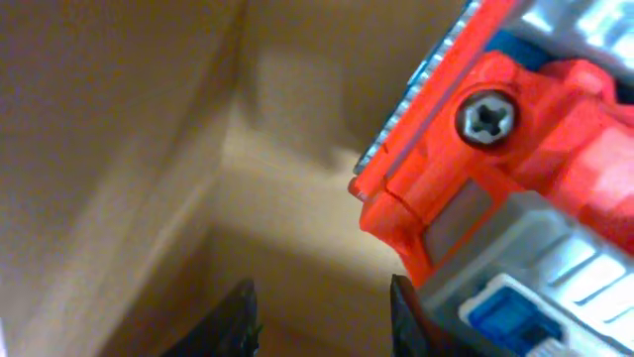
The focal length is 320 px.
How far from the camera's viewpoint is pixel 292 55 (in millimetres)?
126

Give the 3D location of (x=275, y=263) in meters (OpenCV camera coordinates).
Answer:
(-0.019, 0.042, 0.157)

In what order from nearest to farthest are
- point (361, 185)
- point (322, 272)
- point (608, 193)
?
point (608, 193) < point (361, 185) < point (322, 272)

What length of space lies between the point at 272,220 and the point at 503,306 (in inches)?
4.19

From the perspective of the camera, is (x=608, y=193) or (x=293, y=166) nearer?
(x=608, y=193)

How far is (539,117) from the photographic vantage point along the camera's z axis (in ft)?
0.211

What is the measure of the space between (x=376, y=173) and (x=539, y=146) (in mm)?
36

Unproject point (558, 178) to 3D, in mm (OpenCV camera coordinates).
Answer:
(47, 0, 62)

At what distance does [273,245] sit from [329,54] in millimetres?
89

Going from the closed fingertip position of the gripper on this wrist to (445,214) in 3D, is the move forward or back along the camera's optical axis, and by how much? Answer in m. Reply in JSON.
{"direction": "back", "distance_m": 0.022}

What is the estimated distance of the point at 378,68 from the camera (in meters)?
0.120

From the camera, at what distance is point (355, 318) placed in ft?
0.513

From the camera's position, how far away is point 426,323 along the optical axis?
0.218 feet

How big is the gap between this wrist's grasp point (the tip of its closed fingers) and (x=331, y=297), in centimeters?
6.6

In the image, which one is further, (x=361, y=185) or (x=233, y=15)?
(x=233, y=15)

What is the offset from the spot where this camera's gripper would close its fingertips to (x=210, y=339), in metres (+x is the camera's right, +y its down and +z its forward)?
(-0.020, -0.004, -0.034)

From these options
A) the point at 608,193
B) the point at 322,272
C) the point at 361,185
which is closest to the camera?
the point at 608,193

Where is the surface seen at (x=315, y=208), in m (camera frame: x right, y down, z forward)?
(0.001, 0.014, 0.143)

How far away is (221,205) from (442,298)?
0.117 m

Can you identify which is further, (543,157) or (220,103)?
(220,103)

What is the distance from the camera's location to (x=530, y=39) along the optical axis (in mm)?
68

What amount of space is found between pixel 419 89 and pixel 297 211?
8.3cm

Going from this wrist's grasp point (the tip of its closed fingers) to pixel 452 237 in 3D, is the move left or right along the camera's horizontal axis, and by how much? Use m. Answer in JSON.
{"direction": "right", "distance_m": 0.030}

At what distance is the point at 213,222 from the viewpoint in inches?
6.26

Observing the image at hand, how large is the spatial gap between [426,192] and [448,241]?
13mm

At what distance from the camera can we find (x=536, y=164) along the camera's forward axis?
64mm

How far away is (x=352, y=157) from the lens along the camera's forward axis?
13.2 cm
